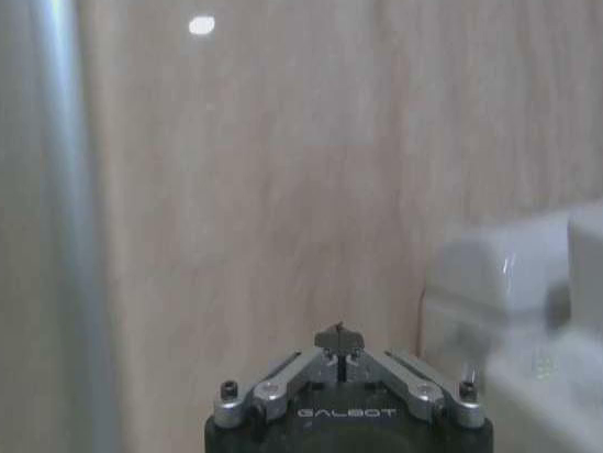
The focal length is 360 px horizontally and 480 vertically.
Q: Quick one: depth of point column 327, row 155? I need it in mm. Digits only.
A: 471
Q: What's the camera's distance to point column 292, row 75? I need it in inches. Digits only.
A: 18.5
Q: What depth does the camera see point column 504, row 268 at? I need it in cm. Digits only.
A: 33.6
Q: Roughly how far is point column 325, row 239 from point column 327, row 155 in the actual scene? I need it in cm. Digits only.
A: 8.3
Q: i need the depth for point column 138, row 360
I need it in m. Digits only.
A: 0.418
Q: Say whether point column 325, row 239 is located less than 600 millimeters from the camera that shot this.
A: yes
